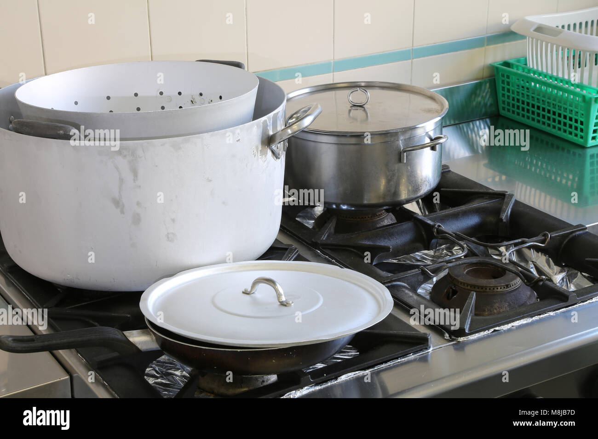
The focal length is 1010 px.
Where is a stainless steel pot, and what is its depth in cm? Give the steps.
Position in the image: (368, 144)
Endpoints: (287, 154), (445, 135)
Apparent size = sqrt((445 - 287)^2 + (154 - 135)^2) = 159 px
Actual size ≈ 26.6 cm
Depth = focal length * actual size / apparent size = 1010 * 26.6 / 159 = 169.0 cm
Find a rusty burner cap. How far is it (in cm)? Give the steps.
Position in the image: (485, 288)
Endpoints: (432, 286), (535, 293)
Apparent size = sqrt((535 - 432)^2 + (293 - 286)^2) = 103 px
Actual size ≈ 15.3 cm
Depth = focal length * actual size / apparent size = 1010 * 15.3 / 103 = 150.0 cm
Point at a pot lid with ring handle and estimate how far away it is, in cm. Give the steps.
Position in the image: (265, 304)
Endpoints: (140, 306), (391, 302)
Apparent size = sqrt((391 - 140)^2 + (306 - 302)^2) = 251 px
Actual size ≈ 33.3 cm
Depth = focal length * actual size / apparent size = 1010 * 33.3 / 251 = 134.0 cm
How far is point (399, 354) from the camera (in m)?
1.358
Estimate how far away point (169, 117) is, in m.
1.370
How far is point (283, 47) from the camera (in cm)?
198.2
